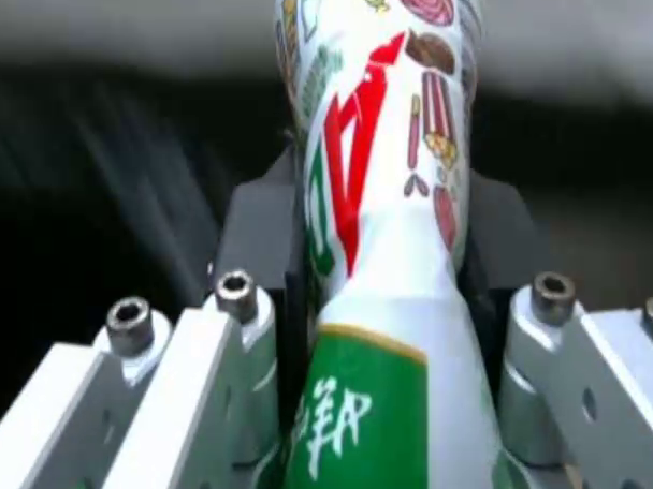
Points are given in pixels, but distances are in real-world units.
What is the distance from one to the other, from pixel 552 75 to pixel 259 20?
28.0cm

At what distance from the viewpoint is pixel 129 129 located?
47.9 cm

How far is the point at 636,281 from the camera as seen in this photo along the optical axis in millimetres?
618

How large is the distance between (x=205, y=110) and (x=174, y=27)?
0.212 feet

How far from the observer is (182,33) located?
1.444 ft

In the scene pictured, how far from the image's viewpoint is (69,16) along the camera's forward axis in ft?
1.373

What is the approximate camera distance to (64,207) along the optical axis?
0.497 meters

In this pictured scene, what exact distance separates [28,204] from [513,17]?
47.4cm

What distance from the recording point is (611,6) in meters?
0.482

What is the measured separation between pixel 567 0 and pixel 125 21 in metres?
0.398

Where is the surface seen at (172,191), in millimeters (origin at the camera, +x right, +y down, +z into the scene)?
(-149, -39, 501)

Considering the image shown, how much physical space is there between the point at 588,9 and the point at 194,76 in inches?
14.54

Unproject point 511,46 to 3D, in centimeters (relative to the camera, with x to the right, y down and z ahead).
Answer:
(17.2, -13.9, 47.7)

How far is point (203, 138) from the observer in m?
0.488

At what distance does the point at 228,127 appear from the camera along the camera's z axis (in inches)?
19.17

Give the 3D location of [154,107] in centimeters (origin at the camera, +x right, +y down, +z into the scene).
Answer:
(-15.8, -9.4, 47.3)

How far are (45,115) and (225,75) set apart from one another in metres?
0.166

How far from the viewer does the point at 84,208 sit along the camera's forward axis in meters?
0.499
